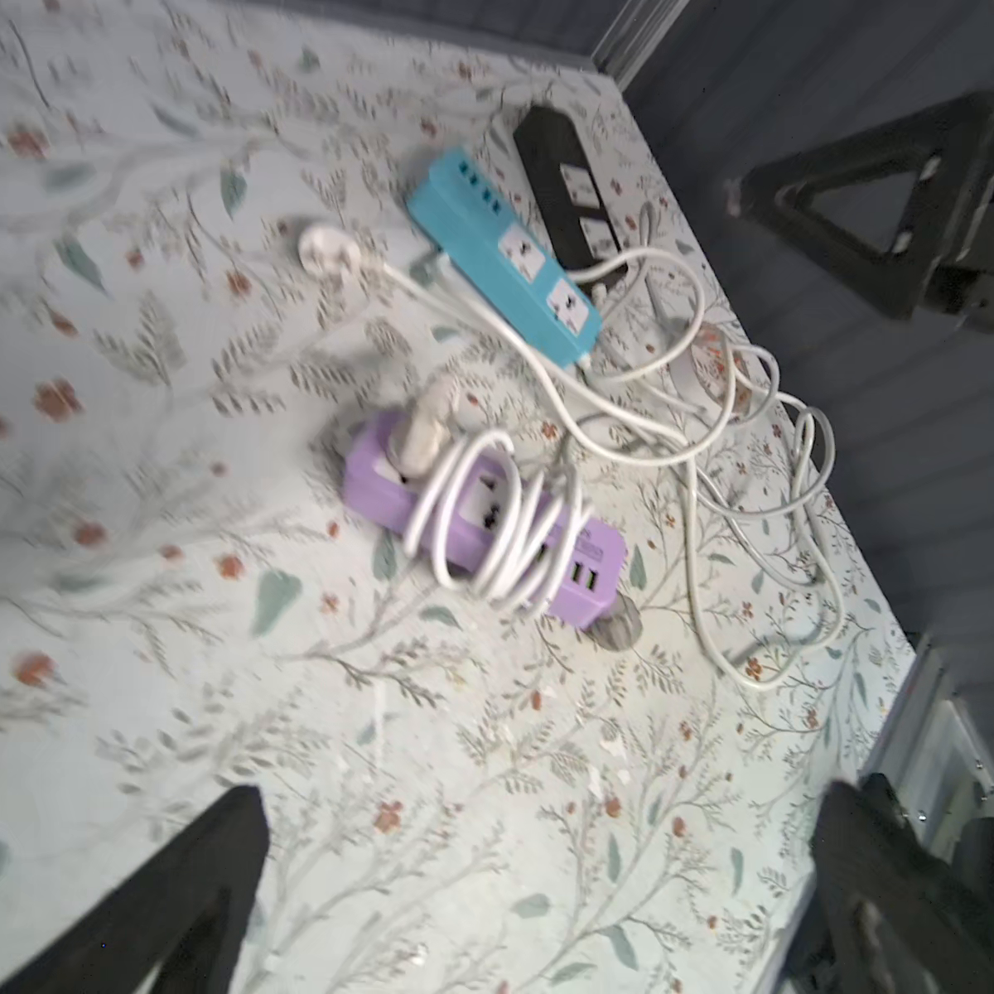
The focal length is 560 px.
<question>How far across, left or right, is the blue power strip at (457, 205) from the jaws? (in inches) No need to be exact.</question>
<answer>2 left</answer>
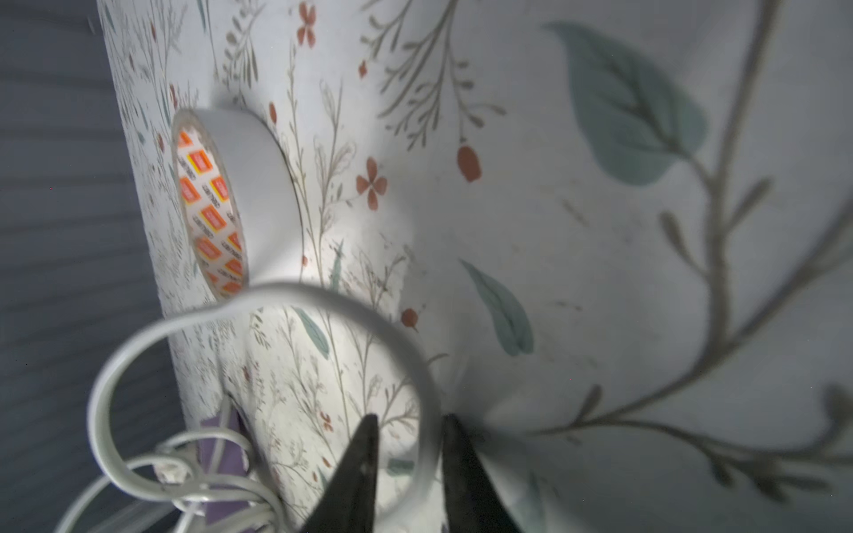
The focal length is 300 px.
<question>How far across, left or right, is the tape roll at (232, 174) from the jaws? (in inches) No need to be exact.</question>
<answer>3 left</answer>
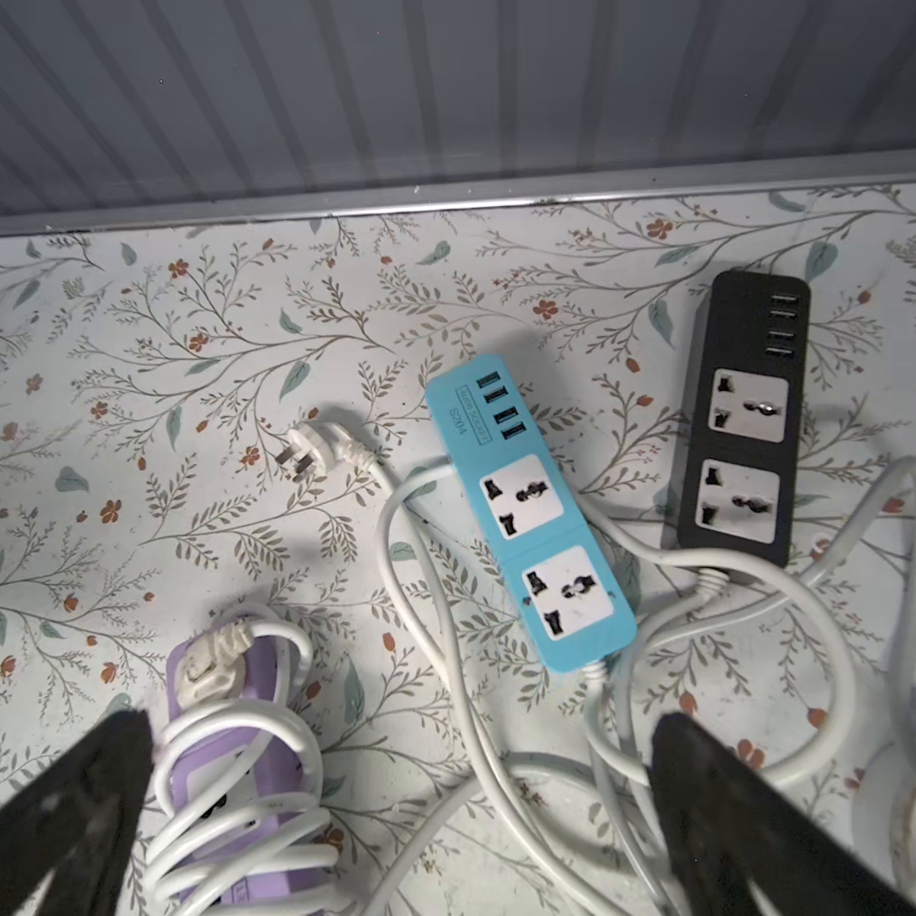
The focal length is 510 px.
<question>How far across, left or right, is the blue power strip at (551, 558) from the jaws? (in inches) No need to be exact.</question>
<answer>3 right</answer>
